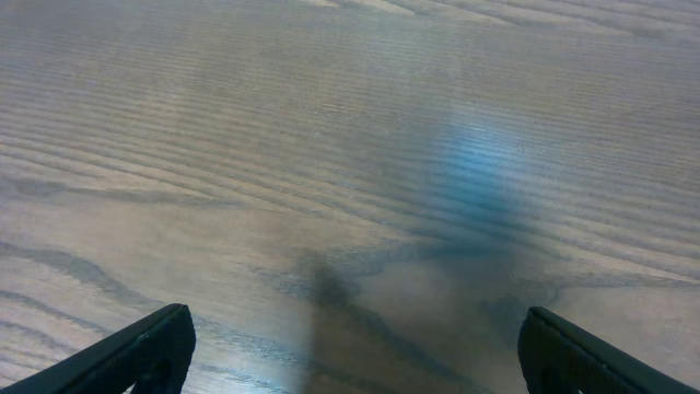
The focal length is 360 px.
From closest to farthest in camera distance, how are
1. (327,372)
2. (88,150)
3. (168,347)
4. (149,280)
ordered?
(168,347), (327,372), (149,280), (88,150)

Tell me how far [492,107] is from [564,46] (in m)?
0.081

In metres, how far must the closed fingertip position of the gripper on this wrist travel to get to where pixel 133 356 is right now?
0.050

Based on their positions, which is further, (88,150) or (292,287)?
(88,150)

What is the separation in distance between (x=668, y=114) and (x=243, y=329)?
0.284 m

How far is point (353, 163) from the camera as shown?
216mm

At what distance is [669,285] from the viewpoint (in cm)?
17.7

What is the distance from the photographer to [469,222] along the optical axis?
197 mm

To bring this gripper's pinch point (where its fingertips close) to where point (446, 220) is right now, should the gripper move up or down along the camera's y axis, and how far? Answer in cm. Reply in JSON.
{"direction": "up", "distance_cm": 2.1}

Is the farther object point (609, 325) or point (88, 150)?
point (88, 150)

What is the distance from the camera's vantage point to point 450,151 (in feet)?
0.712

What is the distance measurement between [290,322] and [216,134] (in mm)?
131

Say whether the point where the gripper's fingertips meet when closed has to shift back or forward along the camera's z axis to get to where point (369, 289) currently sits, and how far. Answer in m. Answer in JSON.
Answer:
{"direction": "forward", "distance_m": 0.088}

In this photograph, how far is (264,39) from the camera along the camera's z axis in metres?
0.268

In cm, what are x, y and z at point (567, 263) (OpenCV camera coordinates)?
(11.2, 3.4, 18.4)

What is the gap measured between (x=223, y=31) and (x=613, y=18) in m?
0.295

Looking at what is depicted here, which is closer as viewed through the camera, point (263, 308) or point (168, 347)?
point (168, 347)

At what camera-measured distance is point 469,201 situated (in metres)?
0.202

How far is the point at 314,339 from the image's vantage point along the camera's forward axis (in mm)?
174

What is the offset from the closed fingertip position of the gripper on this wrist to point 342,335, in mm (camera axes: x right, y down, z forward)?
(-4, 34, 79)

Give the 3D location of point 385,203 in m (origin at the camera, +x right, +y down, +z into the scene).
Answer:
(0.019, 0.003, 0.204)

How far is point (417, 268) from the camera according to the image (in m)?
0.187

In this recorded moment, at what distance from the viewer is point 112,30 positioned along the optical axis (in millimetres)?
282

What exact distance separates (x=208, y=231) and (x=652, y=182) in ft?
0.840

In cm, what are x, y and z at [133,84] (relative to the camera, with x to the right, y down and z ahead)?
(-15.8, -8.2, 25.4)

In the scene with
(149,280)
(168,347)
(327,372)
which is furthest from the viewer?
(149,280)

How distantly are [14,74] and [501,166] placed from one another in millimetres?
355
